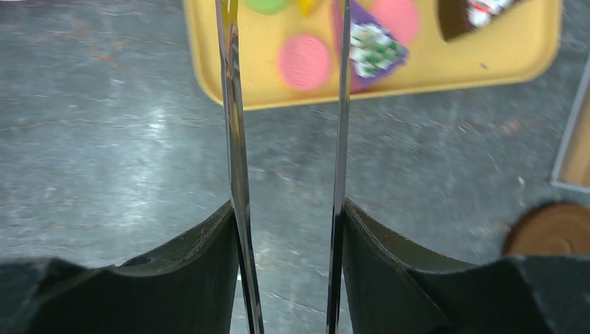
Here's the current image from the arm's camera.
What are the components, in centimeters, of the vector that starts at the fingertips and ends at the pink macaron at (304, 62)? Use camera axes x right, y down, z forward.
(1.1, -10.2, 9.1)
